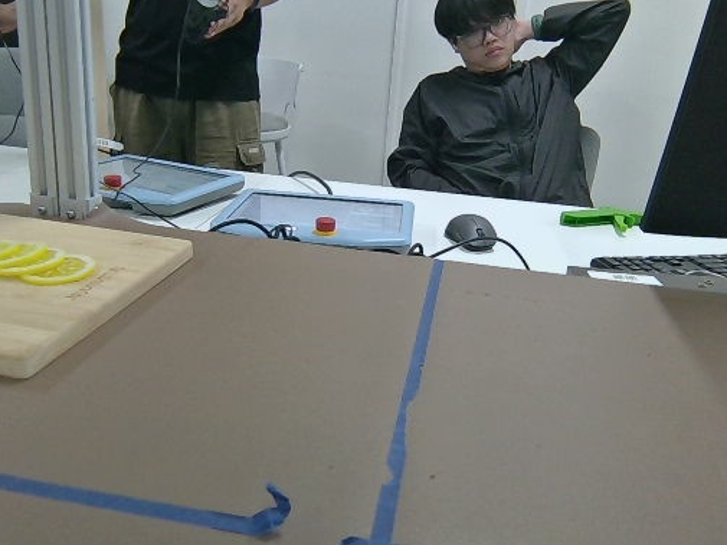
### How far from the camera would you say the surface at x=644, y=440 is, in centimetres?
41 cm.

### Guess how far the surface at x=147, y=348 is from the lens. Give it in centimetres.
Close to 47 cm.

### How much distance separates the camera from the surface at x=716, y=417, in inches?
Estimated at 17 in.

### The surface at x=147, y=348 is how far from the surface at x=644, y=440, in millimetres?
roughly 333 mm

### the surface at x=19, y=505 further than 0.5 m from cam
No.

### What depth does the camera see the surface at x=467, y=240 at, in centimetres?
About 102 cm.

